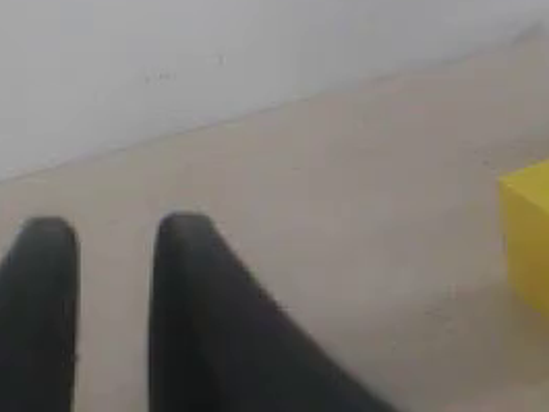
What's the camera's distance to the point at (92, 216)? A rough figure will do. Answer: 62 centimetres
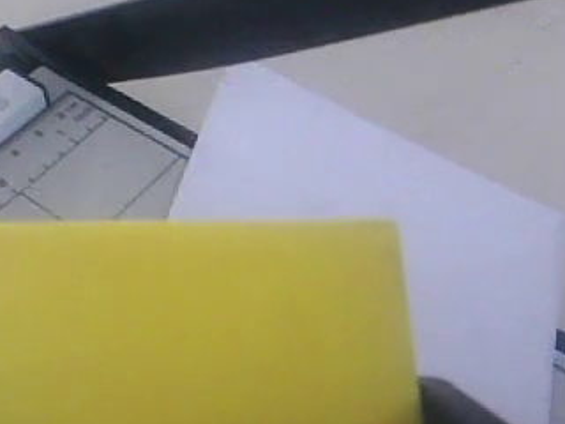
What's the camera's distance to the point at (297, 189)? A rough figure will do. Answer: 25 centimetres
